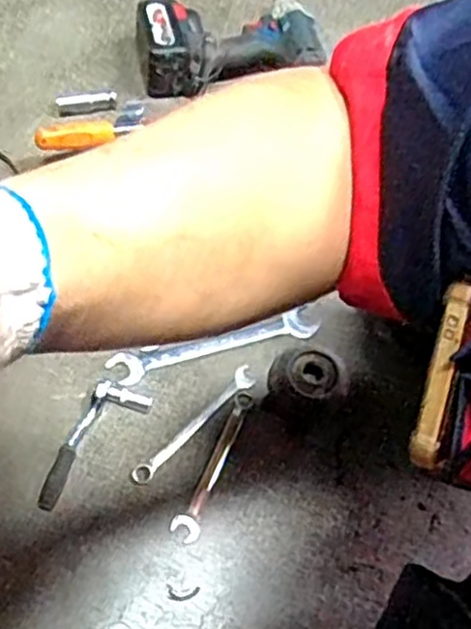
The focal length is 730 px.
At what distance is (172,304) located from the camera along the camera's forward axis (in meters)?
0.27

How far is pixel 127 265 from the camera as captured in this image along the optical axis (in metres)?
0.24

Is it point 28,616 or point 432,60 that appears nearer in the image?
point 432,60

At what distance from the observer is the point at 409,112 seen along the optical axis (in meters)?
0.28

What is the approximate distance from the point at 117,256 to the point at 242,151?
0.08 metres

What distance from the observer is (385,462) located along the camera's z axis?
0.80 m

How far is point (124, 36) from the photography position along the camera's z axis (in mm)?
1044

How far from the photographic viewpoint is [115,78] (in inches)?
39.51

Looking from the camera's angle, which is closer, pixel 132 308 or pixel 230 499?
pixel 132 308

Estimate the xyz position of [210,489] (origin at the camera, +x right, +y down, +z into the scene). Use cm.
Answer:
(-2.8, 18.6, 77.3)

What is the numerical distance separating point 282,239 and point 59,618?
0.56 m

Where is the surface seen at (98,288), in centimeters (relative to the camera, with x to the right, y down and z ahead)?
(-4.5, -0.8, 23.5)

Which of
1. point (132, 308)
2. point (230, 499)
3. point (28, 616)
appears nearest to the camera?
point (132, 308)

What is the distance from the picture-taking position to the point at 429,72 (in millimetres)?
273

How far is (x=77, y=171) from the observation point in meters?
0.24

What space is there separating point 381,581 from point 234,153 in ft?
1.92

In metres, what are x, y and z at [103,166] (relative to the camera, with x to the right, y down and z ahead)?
(-0.046, -0.051, 0.252)

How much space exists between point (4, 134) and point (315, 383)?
529 millimetres

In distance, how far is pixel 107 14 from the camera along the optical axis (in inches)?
41.70

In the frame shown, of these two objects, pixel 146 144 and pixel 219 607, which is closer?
pixel 146 144

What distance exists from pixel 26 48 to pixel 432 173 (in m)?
0.90

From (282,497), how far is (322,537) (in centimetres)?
5.6

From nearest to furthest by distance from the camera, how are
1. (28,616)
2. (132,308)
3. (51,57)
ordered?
(132,308)
(28,616)
(51,57)
